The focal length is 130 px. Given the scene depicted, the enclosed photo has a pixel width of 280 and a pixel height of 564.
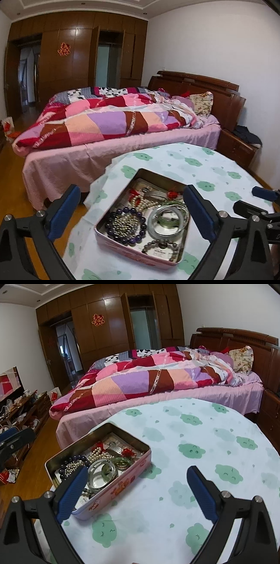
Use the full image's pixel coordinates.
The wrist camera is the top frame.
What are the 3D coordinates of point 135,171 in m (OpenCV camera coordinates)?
(-0.014, 0.088, 0.364)

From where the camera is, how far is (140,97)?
51.37 inches

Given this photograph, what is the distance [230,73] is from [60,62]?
3146 millimetres

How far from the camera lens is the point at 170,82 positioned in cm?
222.6

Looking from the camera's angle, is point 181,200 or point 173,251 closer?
point 173,251

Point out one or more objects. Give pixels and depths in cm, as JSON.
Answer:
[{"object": "jewelry tin", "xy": [130, 243], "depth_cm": 17.5}]

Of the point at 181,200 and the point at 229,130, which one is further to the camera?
the point at 229,130

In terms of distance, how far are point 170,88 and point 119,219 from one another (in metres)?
2.33

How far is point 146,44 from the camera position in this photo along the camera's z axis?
286.6cm

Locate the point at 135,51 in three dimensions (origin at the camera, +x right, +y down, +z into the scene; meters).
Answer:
(-0.068, -2.255, 2.841)

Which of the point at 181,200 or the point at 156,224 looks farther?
the point at 181,200

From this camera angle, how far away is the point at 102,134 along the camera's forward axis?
0.78m

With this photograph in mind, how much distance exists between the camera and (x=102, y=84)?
3.54 m

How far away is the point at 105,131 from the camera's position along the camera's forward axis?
792 millimetres

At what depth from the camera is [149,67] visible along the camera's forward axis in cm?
295.8

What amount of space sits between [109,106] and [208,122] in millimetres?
1119

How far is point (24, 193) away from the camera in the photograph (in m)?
0.75

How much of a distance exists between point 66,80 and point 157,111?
241.6cm
